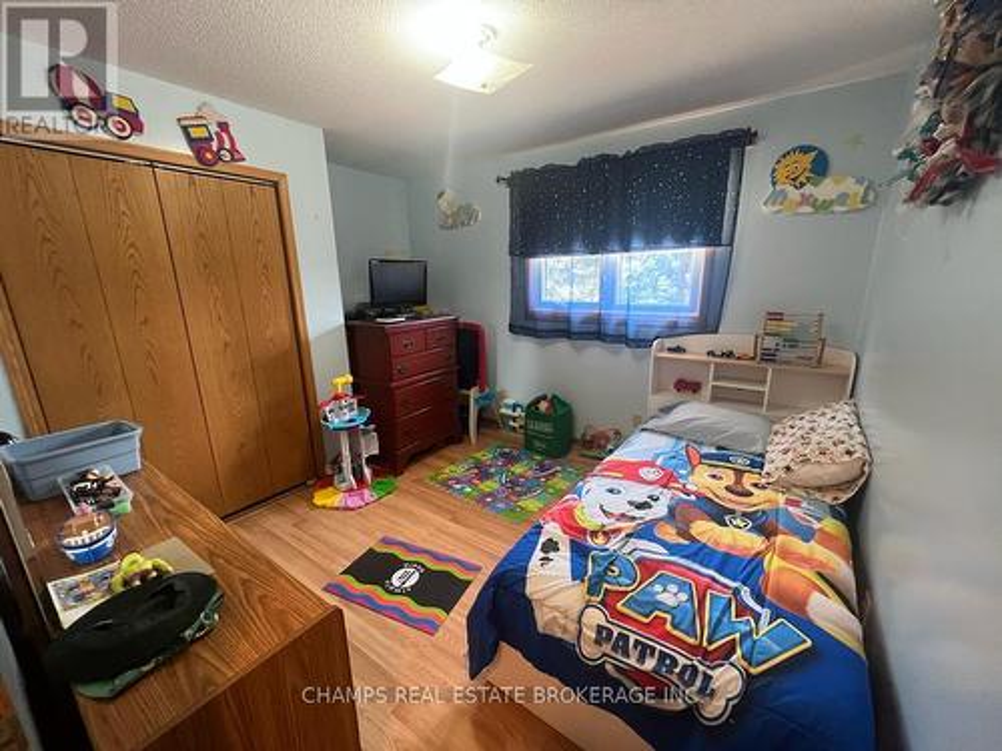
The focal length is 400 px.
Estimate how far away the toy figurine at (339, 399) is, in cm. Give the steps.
Endpoints: (340, 374), (340, 424)
Real size ≈ 31.4 cm
Apparent size = 424 − 374 = 50 px
Distance from the camera = focal length × real size / apparent size = 400 × 31.4 / 50 = 251.2 cm
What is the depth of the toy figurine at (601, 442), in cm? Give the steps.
Endpoints: (579, 441), (622, 441)
Real size ≈ 33.1 cm
Apparent size = 622 − 579 = 43 px
Distance from the camera = focal length × real size / apparent size = 400 × 33.1 / 43 = 307.9 cm
